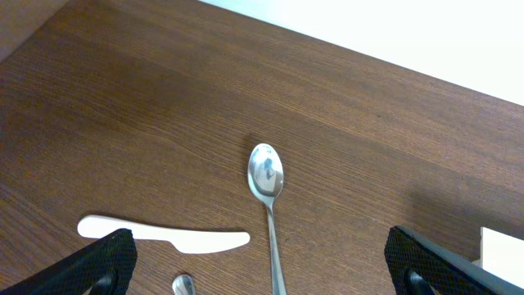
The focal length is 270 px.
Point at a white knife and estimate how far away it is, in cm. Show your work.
Position in the image: (193, 242)
Endpoints: (78, 227), (241, 245)
Apparent size = √((241 - 78)² + (245 - 227)²) = 164 px
Actual size ≈ 17.1 cm
Distance = focal length · actual size / apparent size = 270 · 17.1 / 164 = 28.2 cm
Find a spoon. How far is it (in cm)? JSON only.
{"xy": [264, 167], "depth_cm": 29.7}
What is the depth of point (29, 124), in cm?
32.6
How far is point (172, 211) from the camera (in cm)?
29.0
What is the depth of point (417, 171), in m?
0.328
